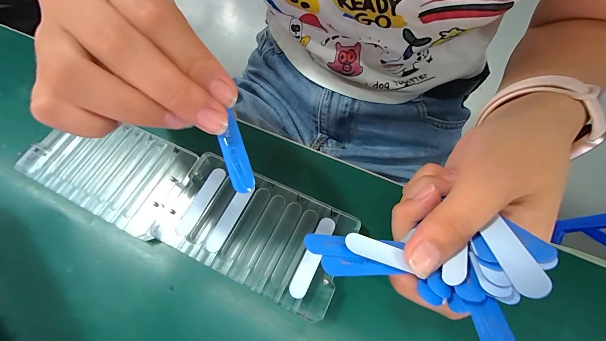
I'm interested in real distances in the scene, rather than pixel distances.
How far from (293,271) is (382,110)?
0.21m

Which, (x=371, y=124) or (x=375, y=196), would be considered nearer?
(x=375, y=196)

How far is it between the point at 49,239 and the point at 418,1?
0.30 m

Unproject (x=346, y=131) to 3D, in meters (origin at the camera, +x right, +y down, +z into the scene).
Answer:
(0.053, -0.047, 0.350)

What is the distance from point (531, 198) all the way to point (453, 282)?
2.05 inches

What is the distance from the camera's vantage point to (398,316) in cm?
17.3

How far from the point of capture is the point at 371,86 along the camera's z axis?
0.30 meters

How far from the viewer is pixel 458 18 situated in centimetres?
19.9

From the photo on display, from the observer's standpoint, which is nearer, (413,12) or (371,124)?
(413,12)

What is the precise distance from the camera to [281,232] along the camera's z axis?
0.18m

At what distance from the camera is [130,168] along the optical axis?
0.21m

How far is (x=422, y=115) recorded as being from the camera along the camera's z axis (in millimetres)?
323

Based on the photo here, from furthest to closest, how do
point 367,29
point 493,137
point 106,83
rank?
point 367,29 → point 493,137 → point 106,83

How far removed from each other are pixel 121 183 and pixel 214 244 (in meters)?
0.09

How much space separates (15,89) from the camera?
267mm

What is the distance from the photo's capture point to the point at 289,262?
0.578ft

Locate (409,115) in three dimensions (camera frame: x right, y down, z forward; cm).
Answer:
(11.9, -6.1, 32.1)

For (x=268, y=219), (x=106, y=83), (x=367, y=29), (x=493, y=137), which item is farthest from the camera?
(x=367, y=29)

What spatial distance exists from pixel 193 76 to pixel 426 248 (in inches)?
4.67

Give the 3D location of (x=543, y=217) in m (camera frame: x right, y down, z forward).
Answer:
(0.104, 0.020, 0.125)

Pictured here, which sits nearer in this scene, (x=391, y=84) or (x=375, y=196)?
(x=375, y=196)

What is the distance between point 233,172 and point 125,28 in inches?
2.60

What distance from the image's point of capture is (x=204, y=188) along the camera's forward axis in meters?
0.20
